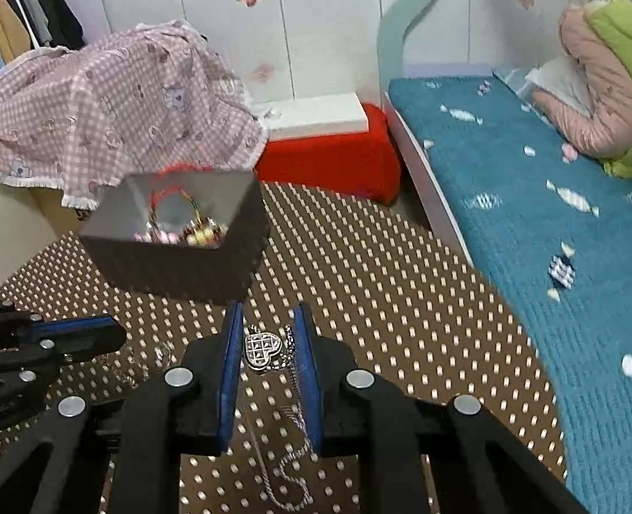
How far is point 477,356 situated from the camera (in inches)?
8.61

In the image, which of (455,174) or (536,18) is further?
(536,18)

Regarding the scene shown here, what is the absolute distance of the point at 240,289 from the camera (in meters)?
0.263

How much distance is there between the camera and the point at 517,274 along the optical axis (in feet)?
1.981

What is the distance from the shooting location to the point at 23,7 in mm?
666

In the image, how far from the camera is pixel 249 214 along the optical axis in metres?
0.272

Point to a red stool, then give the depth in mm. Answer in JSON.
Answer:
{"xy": [324, 155], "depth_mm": 1226}

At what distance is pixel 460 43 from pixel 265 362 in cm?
151.9

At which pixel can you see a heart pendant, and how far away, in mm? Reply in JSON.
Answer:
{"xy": [263, 350], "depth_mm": 241}

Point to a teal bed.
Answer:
(580, 252)

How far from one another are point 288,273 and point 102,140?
2.242 feet

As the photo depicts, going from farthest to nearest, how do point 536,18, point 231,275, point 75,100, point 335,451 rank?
point 536,18 > point 75,100 > point 231,275 > point 335,451

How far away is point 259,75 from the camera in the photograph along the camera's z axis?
1323 mm

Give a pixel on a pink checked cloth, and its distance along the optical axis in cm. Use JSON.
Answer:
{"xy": [113, 109], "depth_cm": 71.3}

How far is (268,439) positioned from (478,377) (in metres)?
0.140

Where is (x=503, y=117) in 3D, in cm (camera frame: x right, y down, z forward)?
(67.6, -46.0, 104.1)

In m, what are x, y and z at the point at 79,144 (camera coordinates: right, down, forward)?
(-0.543, -0.255, 0.651)

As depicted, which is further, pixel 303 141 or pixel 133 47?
pixel 303 141

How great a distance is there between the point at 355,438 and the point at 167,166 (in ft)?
3.478

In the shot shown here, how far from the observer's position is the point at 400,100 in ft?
3.933

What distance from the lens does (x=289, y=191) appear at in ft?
1.214
